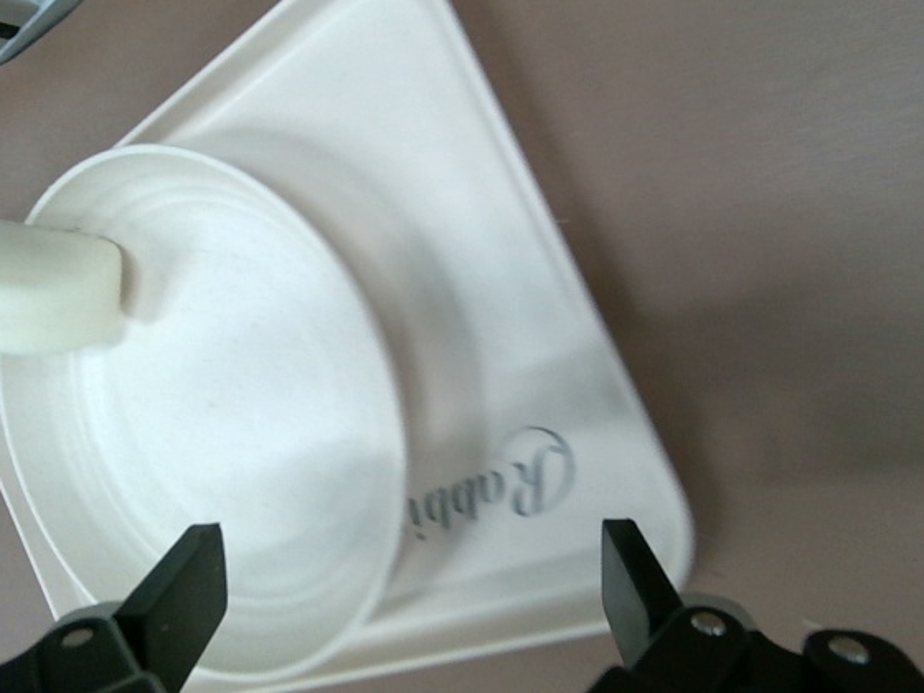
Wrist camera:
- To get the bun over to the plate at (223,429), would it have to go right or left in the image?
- right
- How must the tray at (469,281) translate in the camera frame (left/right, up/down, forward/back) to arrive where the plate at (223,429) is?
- 3.9 inches to the left; 2.3 inches down; 2.2 inches forward
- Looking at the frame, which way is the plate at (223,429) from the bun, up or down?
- down
